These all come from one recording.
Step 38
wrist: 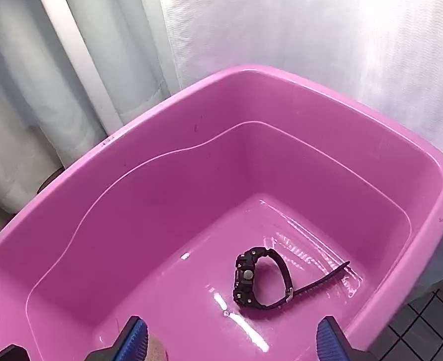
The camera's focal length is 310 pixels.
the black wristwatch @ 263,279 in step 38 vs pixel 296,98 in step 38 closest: pixel 296,98 in step 38
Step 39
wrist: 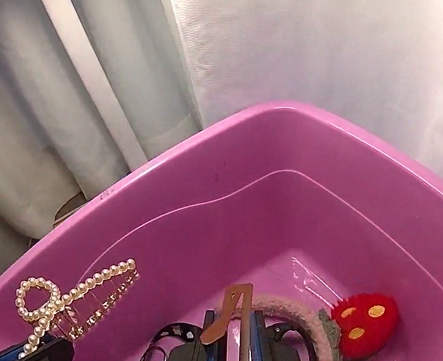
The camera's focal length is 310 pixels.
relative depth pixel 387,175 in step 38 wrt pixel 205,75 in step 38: -0.073 meters
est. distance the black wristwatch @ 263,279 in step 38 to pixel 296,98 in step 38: 0.201 meters
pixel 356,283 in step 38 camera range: 0.312 meters
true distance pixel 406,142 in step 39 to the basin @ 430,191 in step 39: 0.075 meters
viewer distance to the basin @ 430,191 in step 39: 0.155 meters
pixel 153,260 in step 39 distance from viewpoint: 0.259 meters
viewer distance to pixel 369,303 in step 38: 0.130 meters
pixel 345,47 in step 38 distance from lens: 0.267 meters
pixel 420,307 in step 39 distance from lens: 0.189 meters
